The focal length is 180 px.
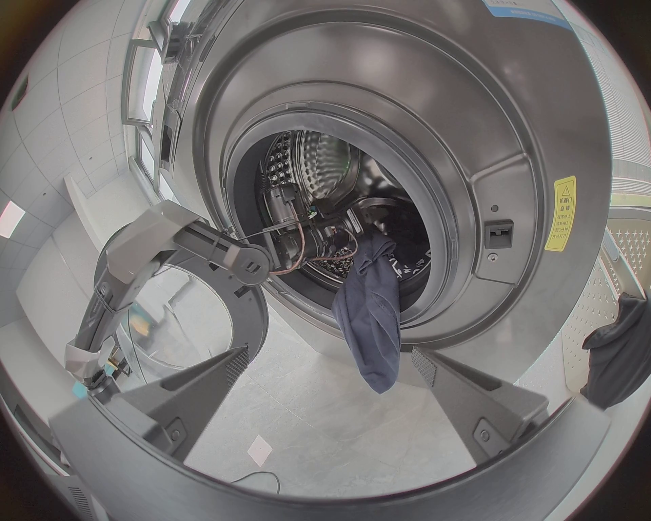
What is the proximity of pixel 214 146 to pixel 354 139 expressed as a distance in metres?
0.194

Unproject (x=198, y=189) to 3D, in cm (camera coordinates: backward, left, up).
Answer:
(-26.3, 23.2, 12.8)

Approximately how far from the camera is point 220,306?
330 mm

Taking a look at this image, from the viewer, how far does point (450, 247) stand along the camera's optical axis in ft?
0.405

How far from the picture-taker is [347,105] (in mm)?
96

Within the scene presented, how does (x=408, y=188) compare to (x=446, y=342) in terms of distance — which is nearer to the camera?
(x=408, y=188)

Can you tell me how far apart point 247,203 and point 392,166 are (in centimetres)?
23.4

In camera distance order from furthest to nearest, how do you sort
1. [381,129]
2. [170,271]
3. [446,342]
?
1. [170,271]
2. [446,342]
3. [381,129]

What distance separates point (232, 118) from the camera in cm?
14.2

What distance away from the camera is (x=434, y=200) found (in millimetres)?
109

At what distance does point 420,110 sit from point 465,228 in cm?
8.7

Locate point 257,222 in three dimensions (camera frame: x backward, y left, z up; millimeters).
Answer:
(-308, 126, 70)

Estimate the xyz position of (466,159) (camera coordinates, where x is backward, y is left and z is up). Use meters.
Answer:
(-0.082, -0.088, 0.063)

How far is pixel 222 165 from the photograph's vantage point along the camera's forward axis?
0.202 metres

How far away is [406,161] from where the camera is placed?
0.102 meters

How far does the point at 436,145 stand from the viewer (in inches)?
3.46

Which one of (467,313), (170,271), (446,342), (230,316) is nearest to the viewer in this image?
(467,313)

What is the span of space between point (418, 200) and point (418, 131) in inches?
1.89

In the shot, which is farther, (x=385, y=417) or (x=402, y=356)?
(x=385, y=417)

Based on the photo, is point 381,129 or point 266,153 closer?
point 381,129

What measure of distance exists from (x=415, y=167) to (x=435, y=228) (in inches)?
1.92

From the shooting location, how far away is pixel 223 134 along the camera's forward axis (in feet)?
0.532

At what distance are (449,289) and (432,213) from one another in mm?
84
